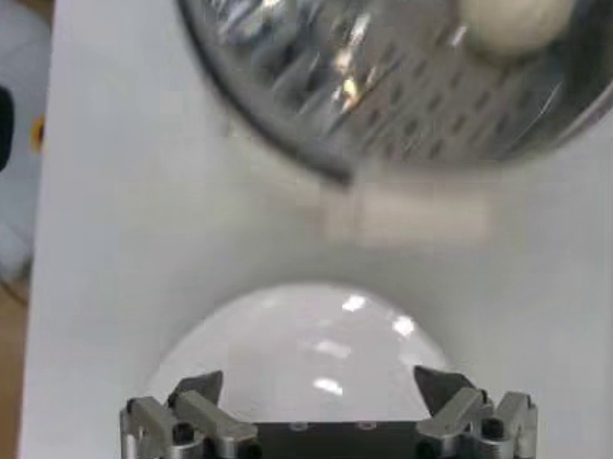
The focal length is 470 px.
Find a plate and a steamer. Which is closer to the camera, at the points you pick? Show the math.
Plate: at (297, 344), depth ≈ 44.1 cm
Steamer: at (411, 100), depth ≈ 32.0 cm
Depths: 32.0 < 44.1
Closer to the camera: steamer
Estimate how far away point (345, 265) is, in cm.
45.7
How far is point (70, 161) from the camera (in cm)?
42.3
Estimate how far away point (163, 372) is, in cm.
40.7
